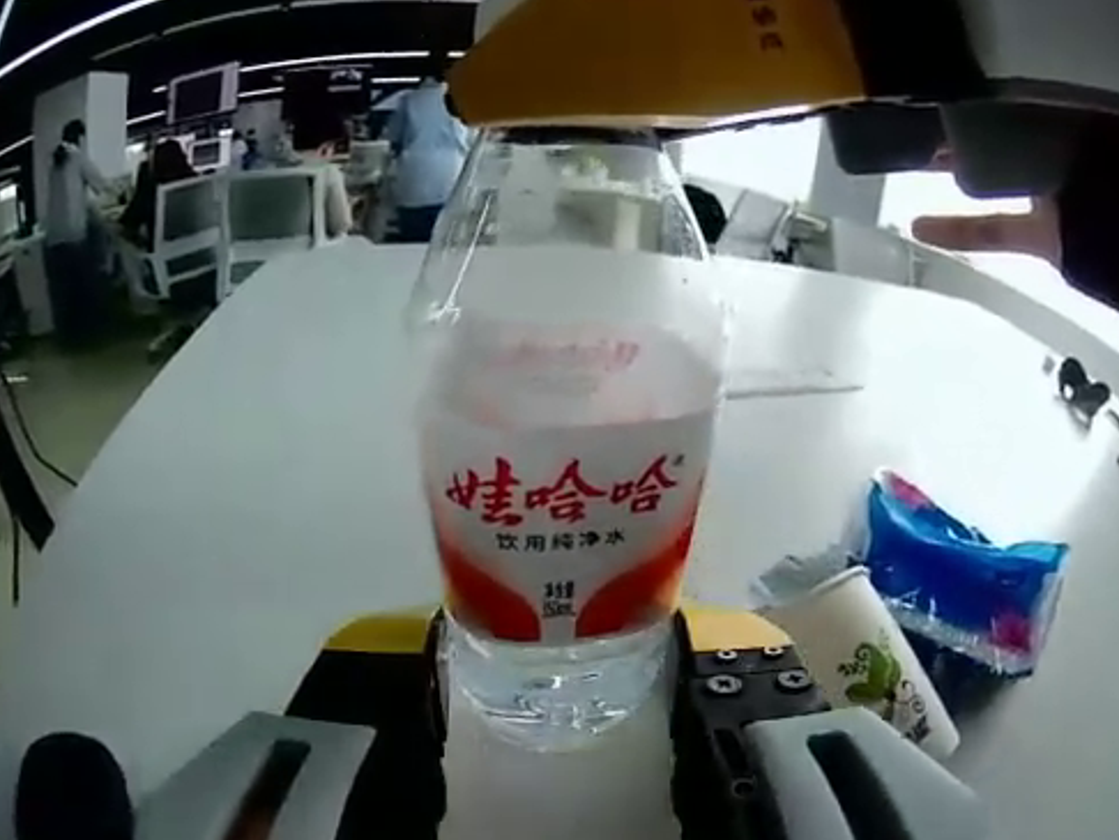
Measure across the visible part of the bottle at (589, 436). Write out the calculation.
Real span ≈ 4.5 cm
Opposite edges: (420, 443), (710, 432)
Span in the image = √((710 - 420)² + (443 - 432)²) = 290 px
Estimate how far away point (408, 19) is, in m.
3.937
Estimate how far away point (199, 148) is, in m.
2.191
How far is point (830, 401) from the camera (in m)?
0.426
